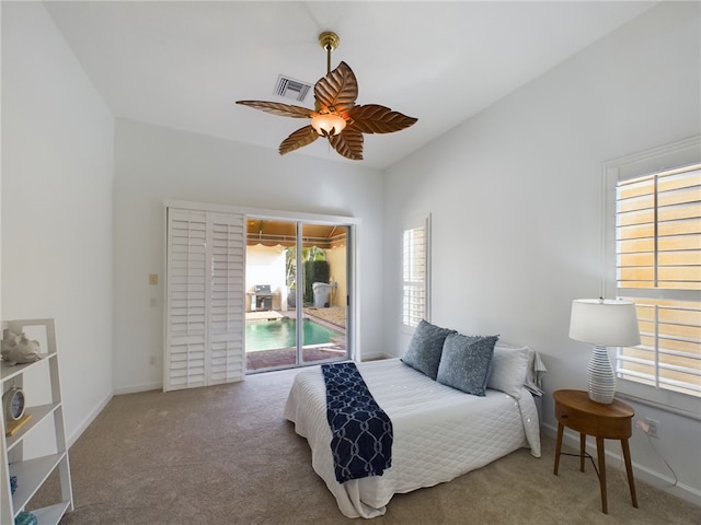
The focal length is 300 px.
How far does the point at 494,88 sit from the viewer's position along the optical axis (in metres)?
2.83

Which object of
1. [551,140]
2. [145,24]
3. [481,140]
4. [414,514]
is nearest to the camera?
[414,514]

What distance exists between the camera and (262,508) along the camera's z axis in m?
1.78

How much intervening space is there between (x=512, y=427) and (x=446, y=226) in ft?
7.24

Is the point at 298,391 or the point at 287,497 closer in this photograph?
the point at 287,497

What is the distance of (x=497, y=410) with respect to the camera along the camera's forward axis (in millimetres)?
2232

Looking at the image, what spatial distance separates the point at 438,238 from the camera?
3795mm

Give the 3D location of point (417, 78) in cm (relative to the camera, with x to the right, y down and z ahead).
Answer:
(61, -166, 268)

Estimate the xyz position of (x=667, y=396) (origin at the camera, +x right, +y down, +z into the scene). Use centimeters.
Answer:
(197, 84, 186)

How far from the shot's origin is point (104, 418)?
2850 millimetres

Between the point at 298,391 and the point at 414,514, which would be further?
the point at 298,391

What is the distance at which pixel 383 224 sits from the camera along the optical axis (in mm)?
5012

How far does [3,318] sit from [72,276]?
0.87 metres

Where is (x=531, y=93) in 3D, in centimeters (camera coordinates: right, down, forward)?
(165, -154, 272)

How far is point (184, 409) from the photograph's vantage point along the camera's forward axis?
305 centimetres

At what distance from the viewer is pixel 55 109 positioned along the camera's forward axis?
7.33ft

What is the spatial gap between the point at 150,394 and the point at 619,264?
4637 millimetres

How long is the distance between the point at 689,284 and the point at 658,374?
59 cm

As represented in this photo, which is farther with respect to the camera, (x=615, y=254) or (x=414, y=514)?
(x=615, y=254)

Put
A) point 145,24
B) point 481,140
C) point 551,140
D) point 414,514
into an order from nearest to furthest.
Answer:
point 414,514, point 145,24, point 551,140, point 481,140

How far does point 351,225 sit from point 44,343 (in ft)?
12.0

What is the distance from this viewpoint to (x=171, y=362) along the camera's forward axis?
11.5ft

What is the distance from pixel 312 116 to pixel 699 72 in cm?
235
